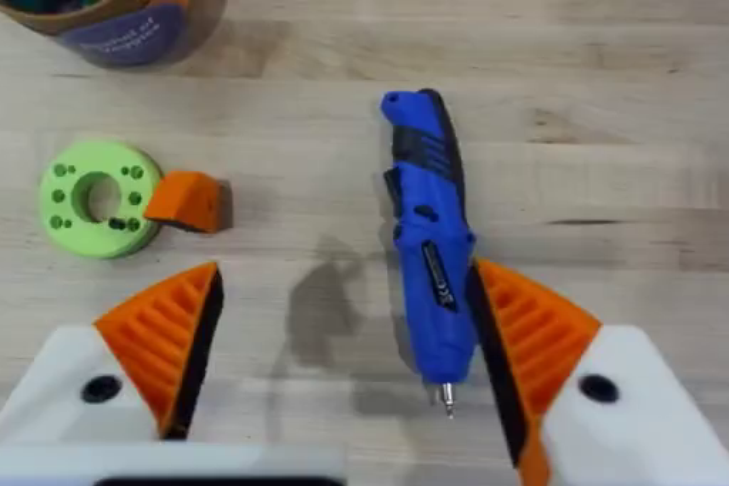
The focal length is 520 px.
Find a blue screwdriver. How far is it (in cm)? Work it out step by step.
Pixel: (423, 180)
Edge pixels: (411, 93), (456, 383)
Span in the image = sqrt((456 - 411)^2 + (383 - 93)^2) = 293 px
Actual span: about 19.9 cm
Depth = focal length * actual span / span in the image = 520 * 19.9 / 293 = 35.3 cm
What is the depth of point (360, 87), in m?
0.398
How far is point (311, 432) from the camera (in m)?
0.383
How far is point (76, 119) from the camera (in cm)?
40.6
